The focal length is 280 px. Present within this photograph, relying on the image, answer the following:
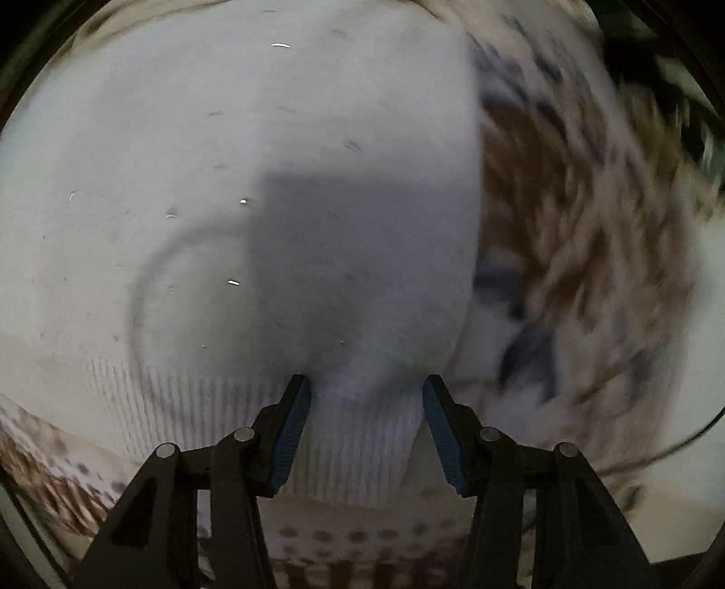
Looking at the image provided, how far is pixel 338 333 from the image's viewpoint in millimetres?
124

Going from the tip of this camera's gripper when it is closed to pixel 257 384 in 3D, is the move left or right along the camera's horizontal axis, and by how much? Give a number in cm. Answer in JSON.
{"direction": "left", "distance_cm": 4.8}

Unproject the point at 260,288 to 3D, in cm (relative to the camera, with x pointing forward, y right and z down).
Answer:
(11.5, -4.5, -0.7)

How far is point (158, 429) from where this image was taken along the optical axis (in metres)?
0.107

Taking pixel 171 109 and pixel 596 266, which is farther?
pixel 596 266

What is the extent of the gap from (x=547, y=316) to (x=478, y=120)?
0.131 m

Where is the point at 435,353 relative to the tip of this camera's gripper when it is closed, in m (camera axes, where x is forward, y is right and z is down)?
(0.004, 0.036, -0.011)

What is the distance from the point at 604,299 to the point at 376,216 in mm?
200

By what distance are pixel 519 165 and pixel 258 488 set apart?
0.669ft

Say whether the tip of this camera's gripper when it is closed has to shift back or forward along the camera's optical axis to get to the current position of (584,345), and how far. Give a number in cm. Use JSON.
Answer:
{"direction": "forward", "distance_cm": 3.5}

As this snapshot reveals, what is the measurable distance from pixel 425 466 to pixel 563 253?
165mm

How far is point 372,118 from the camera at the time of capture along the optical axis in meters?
0.118

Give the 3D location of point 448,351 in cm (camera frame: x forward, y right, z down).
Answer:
(13.7, 4.3, 2.4)

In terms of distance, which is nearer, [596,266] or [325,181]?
[325,181]

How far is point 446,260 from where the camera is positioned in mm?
133

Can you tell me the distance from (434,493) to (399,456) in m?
0.050

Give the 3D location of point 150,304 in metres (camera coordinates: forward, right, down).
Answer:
(0.103, -0.100, 0.000)

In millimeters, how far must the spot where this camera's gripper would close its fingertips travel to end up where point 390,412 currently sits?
23

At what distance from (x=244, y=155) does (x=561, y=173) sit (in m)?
0.207

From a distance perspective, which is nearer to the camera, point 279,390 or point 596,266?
point 279,390

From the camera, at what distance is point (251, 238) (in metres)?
0.112

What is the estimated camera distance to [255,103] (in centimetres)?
10.4

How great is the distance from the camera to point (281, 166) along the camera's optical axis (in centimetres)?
11.1

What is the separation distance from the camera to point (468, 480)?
0.061 metres

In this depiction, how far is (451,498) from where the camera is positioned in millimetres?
153
